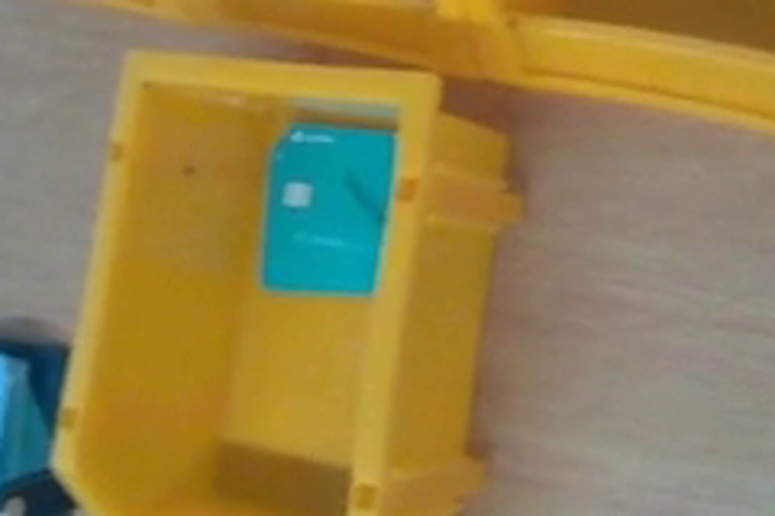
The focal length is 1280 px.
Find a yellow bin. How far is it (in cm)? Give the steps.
Position in the image: (259, 436)
Endpoints: (84, 302), (474, 375)
Size in pixels = sqrt((474 - 84)**2 + (375 - 302)**2) = 397 px
Physical size ~ 13.0 cm
Depth = focal length * physical size / size in pixels = 1280 * 13.0 / 397 = 41.9 cm
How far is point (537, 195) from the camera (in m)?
0.434
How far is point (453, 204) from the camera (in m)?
0.384
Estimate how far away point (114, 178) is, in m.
0.421
